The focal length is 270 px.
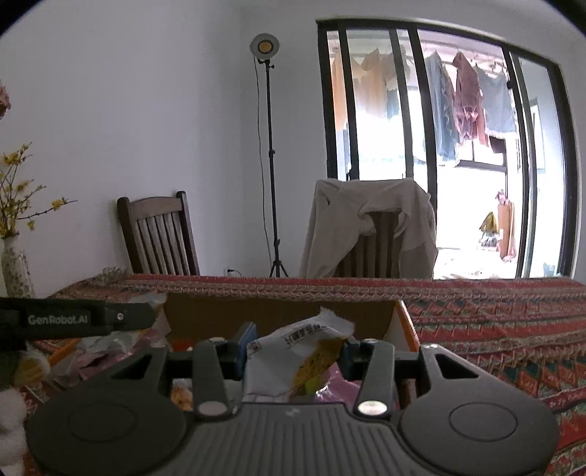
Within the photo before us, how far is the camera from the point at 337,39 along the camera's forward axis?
1.57m

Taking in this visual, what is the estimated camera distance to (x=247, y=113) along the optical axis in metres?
1.71

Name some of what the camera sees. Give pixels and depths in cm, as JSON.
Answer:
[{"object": "jacket", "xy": [366, 227], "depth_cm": 106.0}, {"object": "light stand", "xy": [271, 165], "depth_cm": 159.9}]

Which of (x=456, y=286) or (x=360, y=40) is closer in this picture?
(x=456, y=286)

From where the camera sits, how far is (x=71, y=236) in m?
0.59

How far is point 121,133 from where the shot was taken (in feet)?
2.42

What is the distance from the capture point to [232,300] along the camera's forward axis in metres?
0.34

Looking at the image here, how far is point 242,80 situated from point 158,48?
96.7 cm

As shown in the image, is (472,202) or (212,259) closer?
(212,259)

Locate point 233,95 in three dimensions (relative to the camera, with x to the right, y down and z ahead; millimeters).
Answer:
(-416, -1157, 1569)

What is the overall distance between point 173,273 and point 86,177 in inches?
21.05

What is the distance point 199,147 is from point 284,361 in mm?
1416

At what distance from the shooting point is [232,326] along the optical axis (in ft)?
1.14

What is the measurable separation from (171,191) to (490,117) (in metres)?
3.00

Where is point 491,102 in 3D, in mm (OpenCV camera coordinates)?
(2069, -1699, 1899)

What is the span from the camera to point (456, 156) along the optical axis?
78.49 inches

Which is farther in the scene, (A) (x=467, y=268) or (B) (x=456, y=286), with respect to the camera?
(A) (x=467, y=268)

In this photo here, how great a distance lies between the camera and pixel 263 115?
5.526 ft
